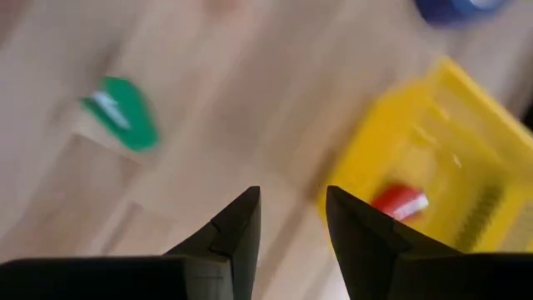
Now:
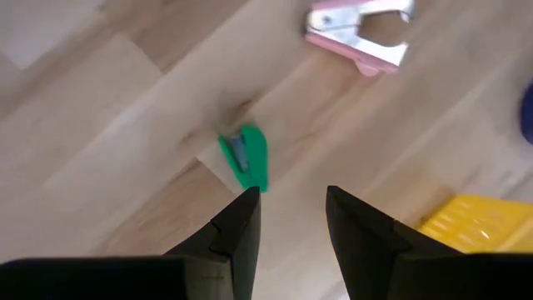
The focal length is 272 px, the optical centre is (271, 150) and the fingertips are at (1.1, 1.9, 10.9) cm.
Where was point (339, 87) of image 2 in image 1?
[203, 20]
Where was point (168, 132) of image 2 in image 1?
[31, 112]
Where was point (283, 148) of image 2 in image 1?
[166, 97]
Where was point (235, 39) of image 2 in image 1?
out of view
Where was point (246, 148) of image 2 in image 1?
[118, 104]
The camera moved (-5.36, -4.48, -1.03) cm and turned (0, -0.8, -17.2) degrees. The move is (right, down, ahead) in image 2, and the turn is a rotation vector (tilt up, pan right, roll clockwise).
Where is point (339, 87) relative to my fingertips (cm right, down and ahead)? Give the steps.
In image 1: (203, 20)
Lens distortion: small
Corrected for the turn = (203, 20) rotated by (0, 0.8, 17.2) degrees = (248, 7)
Parallax in x = 248 - 339 = -91 px
Pixels from centre = 248 - 271 = -23 px
Depth = (focal length * move right - pixels from centre * move ahead) / parallax = (272 * (-5.36) - (-23) * (-1.03)) / (-91) = (-1457.92 - 23.69) / (-91) = -1481.61 / (-91) = 16.3 cm
Right of the camera = (x - centre x) * depth / focal length = (339 - 271) * 16.3 / 272 = 4.1 cm
Down from the camera = (y - centre y) * depth / focal length = (87 - 150) * 16.3 / 272 = -3.8 cm
From the fingertips = (right, down, depth) - fingertips = (4.1, -3.8, 16.3) - (1.1, 1.9, 10.9) = (3.0, -5.7, 5.4) cm
If I closed now, would that point be between the fingertips? no
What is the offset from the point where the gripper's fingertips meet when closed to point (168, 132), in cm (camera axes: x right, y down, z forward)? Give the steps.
In image 1: (31, 112)
Lens distortion: small
Corrected for the turn = (31, 112) rotated by (0, 0.8, 17.2) degrees = (59, 45)
Parallax in x = 59 - 168 = -109 px
Pixels from centre = 59 - 271 = -212 px
Depth = (focal length * move right - pixels from centre * move ahead) / parallax = (272 * (-5.36) - (-212) * (-1.03)) / (-109) = (-1457.92 - 218.36) / (-109) = -1676.28 / (-109) = 15.4 cm
Right of the camera = (x - centre x) * depth / focal length = (168 - 271) * 15.4 / 272 = -5.8 cm
Down from the camera = (y - centre y) * depth / focal length = (132 - 150) * 15.4 / 272 = -1.0 cm
From the fingertips = (right, down, depth) - fingertips = (-5.8, -1.0, 15.4) - (1.1, 1.9, 10.9) = (-6.9, -2.9, 4.5) cm
If I closed now, would that point be between the fingertips? no
